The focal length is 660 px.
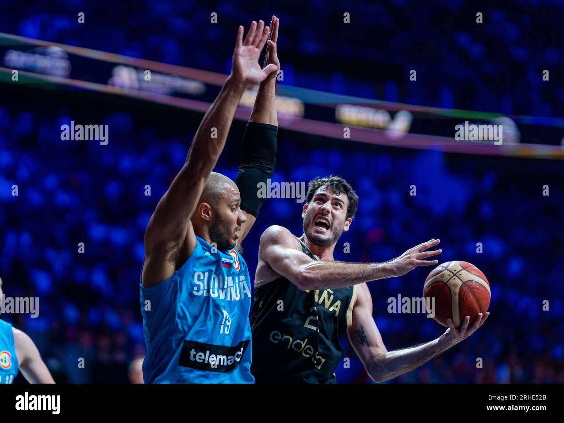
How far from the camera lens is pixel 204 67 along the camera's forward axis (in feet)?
19.6

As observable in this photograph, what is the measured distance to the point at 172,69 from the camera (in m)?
5.95

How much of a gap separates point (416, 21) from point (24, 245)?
4138 millimetres

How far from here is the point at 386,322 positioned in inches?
238

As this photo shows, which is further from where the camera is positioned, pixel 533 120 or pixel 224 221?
pixel 533 120

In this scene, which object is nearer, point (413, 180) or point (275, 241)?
point (275, 241)

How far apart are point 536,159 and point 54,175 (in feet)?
14.8

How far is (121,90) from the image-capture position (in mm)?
5830

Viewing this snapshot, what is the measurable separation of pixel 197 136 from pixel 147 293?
2.36ft

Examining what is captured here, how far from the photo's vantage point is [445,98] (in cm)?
632

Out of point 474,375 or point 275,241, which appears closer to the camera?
point 275,241

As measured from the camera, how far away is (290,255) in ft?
11.5

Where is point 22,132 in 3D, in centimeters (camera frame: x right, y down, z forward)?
(-233, -71, 590)

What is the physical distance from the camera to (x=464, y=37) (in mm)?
6355

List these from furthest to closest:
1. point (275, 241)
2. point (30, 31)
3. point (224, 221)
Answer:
1. point (30, 31)
2. point (275, 241)
3. point (224, 221)

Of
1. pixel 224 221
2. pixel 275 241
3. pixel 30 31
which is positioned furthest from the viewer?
pixel 30 31

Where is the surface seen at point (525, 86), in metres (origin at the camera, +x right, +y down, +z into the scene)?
(2.42, -1.24, 6.55)

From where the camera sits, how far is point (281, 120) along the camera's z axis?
20.4 feet

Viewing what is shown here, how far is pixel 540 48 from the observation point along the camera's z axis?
253 inches

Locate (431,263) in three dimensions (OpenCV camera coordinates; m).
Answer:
(0.67, 0.23, 2.92)

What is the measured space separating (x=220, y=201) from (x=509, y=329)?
3994mm

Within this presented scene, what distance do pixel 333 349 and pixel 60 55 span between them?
3792 millimetres

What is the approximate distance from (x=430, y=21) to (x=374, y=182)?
1610 mm
